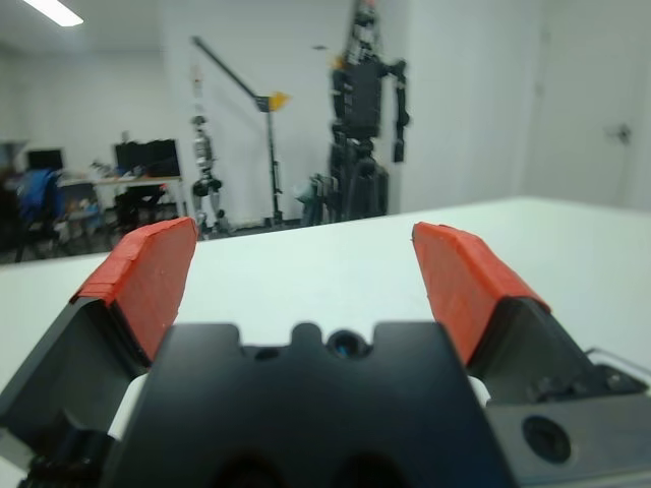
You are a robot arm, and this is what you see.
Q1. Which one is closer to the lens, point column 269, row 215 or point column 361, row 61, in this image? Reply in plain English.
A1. In this photo, of point column 269, row 215 and point column 361, row 61, the one closer to the camera is point column 361, row 61.

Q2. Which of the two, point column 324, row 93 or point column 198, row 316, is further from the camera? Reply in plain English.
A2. For point column 324, row 93 versus point column 198, row 316, the deeper object is point column 324, row 93.

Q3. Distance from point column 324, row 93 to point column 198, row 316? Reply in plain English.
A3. In the real scene, point column 198, row 316 and point column 324, row 93 are separated by 110.2 in, point to point.

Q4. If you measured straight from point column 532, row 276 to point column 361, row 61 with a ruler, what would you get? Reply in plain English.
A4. Measured in 3D, the distance from point column 532, row 276 to point column 361, row 61 is 62.4 in.

